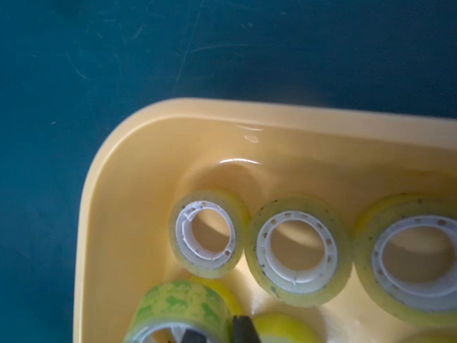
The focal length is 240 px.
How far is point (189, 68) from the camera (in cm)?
14.4
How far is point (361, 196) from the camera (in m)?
0.109
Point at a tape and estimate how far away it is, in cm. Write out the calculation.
Location: (445, 302)
Edges: (398, 317), (452, 202)
Span in pixels = sqrt((452 - 398)**2 + (317 - 202)**2) = 127 px
Physical span ~ 4.6 cm
Distance = focal length * physical span / span in pixels = 240 * 4.6 / 127 = 8.7 cm
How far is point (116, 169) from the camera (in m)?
0.094
